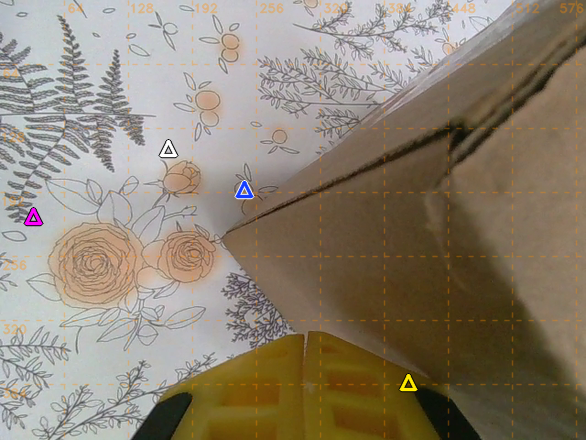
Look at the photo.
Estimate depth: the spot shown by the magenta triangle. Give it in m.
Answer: about 0.162 m
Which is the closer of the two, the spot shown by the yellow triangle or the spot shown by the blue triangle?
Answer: the spot shown by the yellow triangle
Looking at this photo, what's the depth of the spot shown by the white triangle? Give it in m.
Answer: about 0.183 m
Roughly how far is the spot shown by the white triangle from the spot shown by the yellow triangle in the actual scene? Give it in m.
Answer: about 0.160 m
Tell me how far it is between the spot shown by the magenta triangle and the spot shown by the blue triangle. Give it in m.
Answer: about 0.099 m
